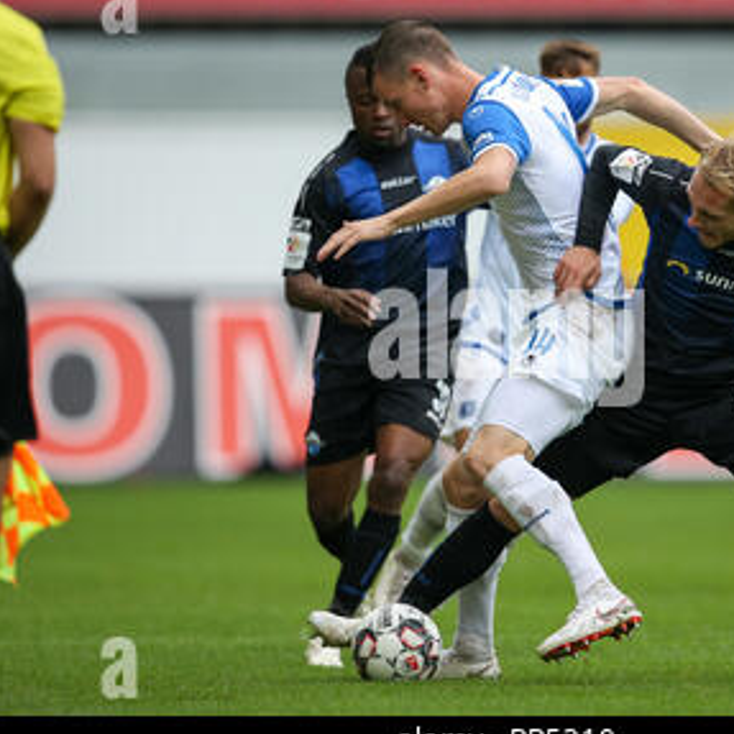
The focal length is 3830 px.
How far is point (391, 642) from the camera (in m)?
12.883
